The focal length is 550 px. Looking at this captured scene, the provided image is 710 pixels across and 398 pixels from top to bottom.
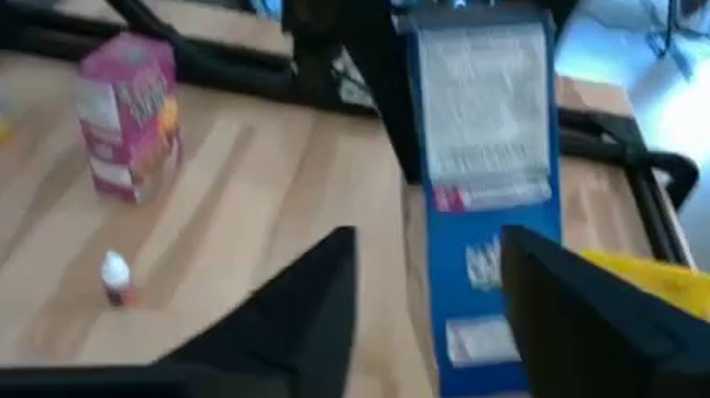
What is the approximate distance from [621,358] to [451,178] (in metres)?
0.099

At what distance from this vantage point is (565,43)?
8.891ft

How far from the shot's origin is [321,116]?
0.613 metres

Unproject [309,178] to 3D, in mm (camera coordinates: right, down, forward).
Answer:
(-43, -20, 538)

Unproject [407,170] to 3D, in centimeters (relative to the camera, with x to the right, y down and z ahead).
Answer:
(1.8, -1.0, 19.0)

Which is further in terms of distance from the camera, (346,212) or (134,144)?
(346,212)

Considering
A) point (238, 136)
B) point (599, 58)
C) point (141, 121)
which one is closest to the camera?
point (141, 121)

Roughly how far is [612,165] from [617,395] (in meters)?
0.600

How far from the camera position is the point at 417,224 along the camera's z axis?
0.611 ft

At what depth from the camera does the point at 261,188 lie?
522mm

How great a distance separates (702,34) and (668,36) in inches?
9.04

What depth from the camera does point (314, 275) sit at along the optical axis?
0.083 m

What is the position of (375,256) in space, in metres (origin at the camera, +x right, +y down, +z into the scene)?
(0.018, 0.049, 0.477)

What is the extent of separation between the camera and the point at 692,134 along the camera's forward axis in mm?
2225

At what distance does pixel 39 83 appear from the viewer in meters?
0.600

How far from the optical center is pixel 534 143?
0.517 feet

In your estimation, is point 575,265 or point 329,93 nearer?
point 575,265

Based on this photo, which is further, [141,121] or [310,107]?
[310,107]

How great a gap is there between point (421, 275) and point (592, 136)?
507 millimetres

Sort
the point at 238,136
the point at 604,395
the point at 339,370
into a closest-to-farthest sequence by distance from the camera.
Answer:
1. the point at 604,395
2. the point at 339,370
3. the point at 238,136

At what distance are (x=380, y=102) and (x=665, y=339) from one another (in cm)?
13.4

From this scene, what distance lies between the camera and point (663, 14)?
3.019 metres
